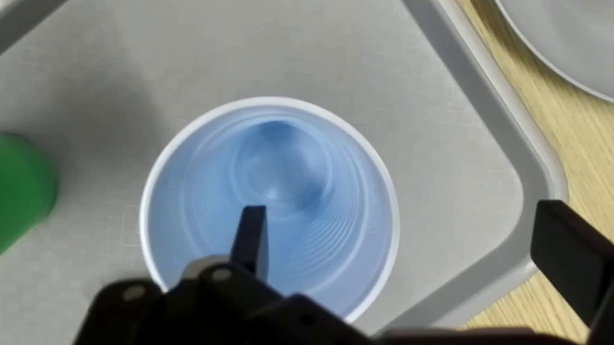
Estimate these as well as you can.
- Pixel (125, 71): less than 20 in from camera? Return a boolean.
- true
- Tell me the distance from the camera to pixel (612, 112).
- 11.6 in
- Where along the depth axis is pixel (237, 13), counting from the camera?
- 10.8 in
- Please report the distance between the lens and pixel (398, 311).
- 12.4 in
- Next: pixel (150, 196) or pixel (408, 104), which is closer to the camera?
- pixel (150, 196)
- Is pixel (41, 169) more distant from the camera than 19 in? Return a boolean.
- false
